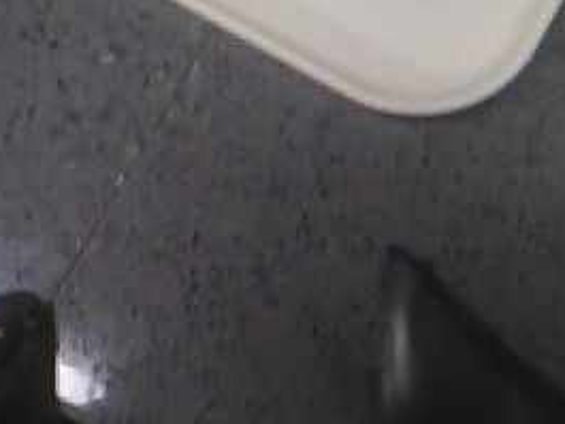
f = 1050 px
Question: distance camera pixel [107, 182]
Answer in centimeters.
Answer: Around 26.6cm.

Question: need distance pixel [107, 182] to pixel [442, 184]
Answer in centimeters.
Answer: The distance is about 8.5cm.

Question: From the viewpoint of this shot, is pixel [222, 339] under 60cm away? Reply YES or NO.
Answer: YES

